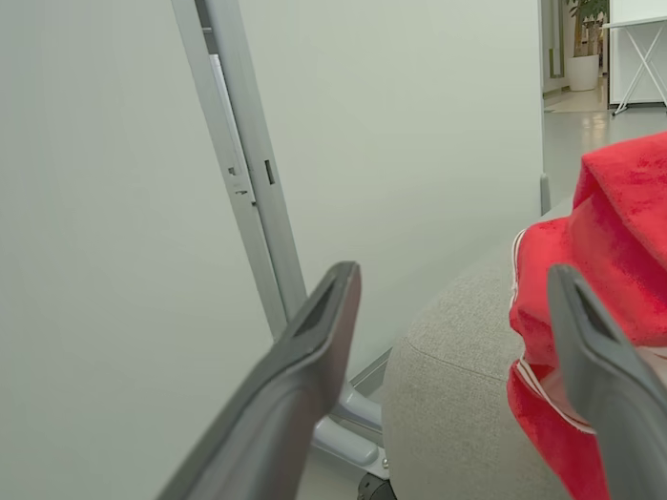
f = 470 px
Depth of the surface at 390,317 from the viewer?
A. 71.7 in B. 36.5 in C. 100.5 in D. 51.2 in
B
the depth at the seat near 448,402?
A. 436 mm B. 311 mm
A
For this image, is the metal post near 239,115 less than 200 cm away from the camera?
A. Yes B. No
A
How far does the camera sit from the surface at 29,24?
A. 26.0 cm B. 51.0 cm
B
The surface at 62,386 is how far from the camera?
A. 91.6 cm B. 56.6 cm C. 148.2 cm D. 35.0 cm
B
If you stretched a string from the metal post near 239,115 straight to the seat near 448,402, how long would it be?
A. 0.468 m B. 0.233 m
A
